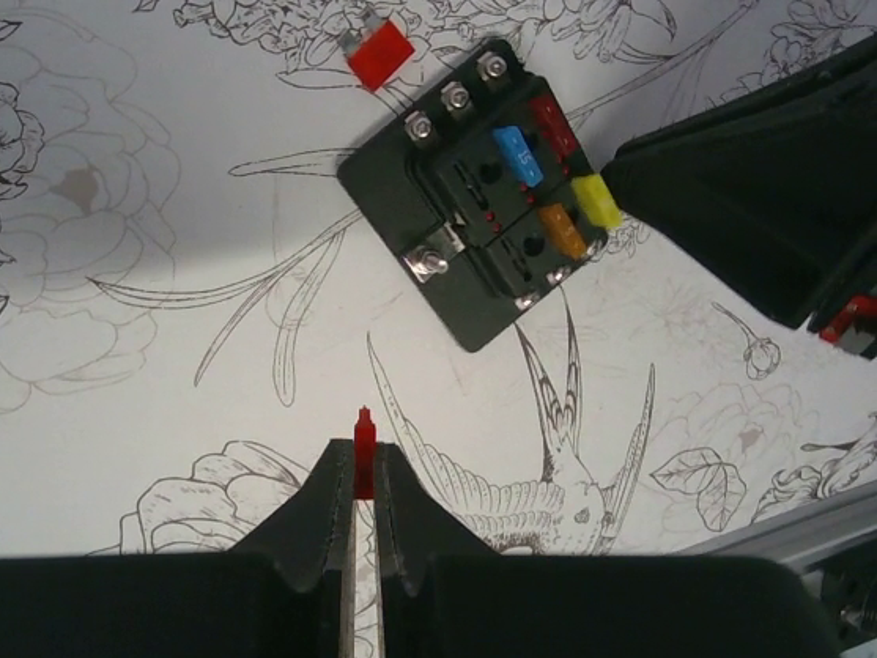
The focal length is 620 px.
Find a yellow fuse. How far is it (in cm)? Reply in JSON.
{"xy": [595, 197], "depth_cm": 19.8}
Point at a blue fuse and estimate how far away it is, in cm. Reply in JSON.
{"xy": [510, 142], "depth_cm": 18.5}
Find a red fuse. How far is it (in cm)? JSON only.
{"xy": [375, 55], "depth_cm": 19.2}
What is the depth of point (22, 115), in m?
0.174
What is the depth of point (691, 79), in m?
0.225
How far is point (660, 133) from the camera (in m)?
0.207
